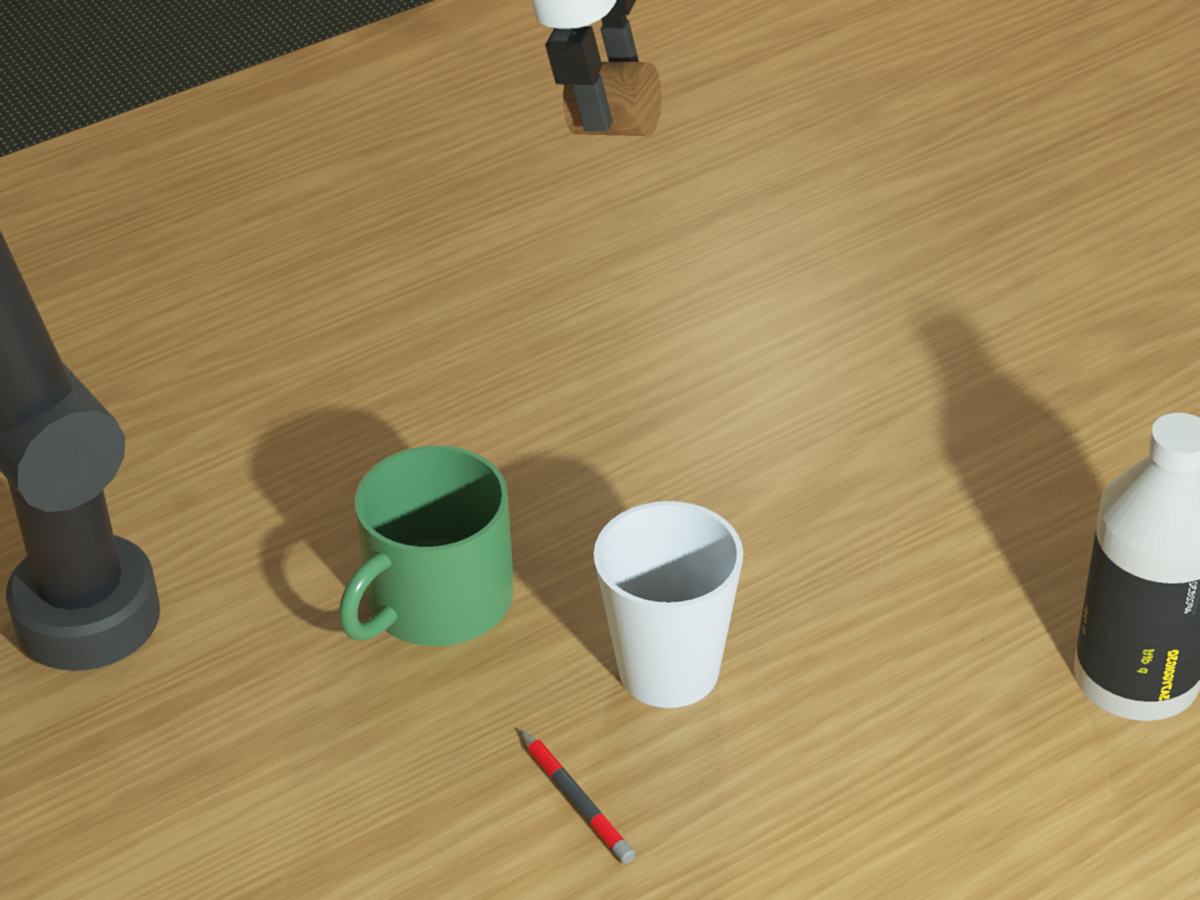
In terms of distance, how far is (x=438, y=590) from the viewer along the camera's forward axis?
1316mm

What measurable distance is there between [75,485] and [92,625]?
0.323 ft

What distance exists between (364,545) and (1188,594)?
439 mm

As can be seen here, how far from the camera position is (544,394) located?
4.922ft

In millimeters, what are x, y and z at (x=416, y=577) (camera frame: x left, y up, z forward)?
(99, -69, 1310)

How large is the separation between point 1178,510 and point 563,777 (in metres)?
0.344

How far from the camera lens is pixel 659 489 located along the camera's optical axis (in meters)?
1.435

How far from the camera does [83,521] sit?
1.288 m

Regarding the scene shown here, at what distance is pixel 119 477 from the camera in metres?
1.453

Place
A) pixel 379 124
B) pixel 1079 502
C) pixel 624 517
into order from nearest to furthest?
pixel 624 517 → pixel 1079 502 → pixel 379 124

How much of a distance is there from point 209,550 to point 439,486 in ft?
0.474

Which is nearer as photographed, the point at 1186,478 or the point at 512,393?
the point at 1186,478

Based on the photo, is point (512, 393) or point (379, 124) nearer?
point (512, 393)

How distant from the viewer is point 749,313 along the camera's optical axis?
155.4cm

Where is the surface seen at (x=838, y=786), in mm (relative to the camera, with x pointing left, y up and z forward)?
(-125, -176, 1267)

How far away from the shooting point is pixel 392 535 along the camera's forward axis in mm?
1385

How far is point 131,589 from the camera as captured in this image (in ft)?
4.381

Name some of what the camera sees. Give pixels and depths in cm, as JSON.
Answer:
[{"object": "cup", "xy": [668, 570], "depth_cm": 131.9}, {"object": "pen", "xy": [579, 799], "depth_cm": 125.4}]
